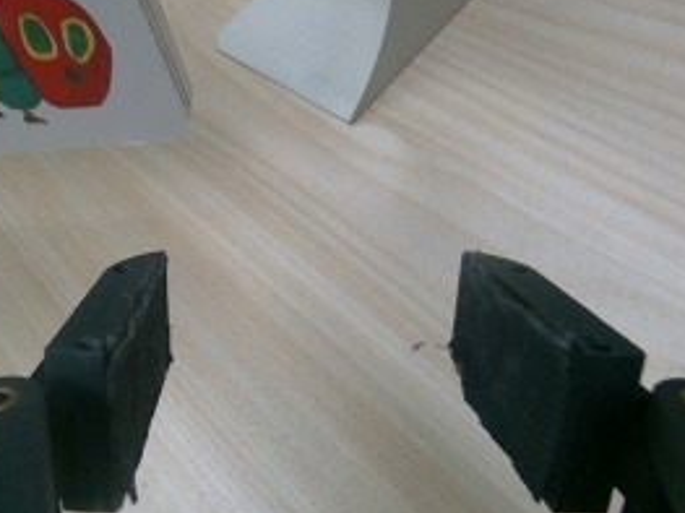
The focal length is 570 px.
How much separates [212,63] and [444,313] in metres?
0.151

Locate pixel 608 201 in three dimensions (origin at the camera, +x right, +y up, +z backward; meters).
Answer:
(0.085, 0.018, -0.196)

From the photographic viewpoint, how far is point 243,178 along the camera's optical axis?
21.9 cm

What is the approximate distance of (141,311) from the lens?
80 mm

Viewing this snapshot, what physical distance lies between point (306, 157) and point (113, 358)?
0.161m

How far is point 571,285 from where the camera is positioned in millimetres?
186

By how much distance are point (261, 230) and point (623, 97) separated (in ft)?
0.443

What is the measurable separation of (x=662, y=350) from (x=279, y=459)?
115 millimetres

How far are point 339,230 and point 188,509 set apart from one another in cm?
10.5

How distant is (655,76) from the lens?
0.700ft

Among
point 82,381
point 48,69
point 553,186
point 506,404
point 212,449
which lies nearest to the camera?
point 82,381

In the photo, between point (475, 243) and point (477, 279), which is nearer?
point (477, 279)

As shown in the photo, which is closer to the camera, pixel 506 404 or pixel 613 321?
pixel 506 404

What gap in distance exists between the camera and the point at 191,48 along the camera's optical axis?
0.832 ft

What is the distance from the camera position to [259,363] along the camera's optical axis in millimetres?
188

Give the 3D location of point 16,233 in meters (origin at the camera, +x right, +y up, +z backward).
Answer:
(-0.138, 0.010, -0.224)

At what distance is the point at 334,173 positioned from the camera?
8.45 inches

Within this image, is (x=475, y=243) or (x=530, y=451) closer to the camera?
(x=530, y=451)

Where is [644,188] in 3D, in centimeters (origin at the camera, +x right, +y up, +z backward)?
(9.6, 2.2, -19.6)

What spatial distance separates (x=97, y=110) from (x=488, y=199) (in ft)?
0.430

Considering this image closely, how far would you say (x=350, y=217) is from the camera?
0.206m

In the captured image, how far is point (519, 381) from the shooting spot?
0.085m

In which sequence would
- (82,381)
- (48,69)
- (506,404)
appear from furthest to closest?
(48,69), (506,404), (82,381)
